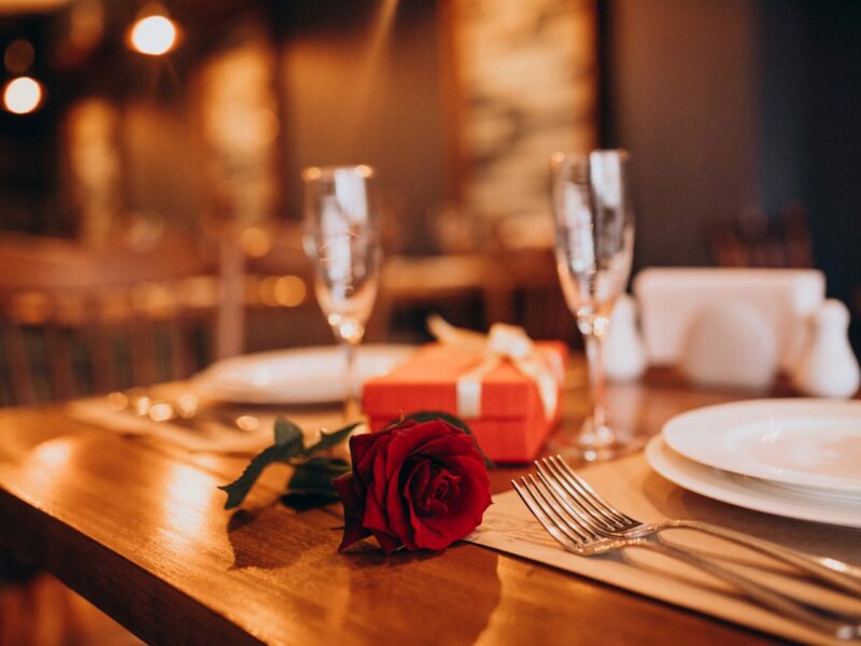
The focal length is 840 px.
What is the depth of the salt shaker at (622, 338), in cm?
112.4
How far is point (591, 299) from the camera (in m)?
0.757
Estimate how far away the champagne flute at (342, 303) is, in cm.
82.2
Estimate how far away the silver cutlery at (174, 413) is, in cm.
100.9
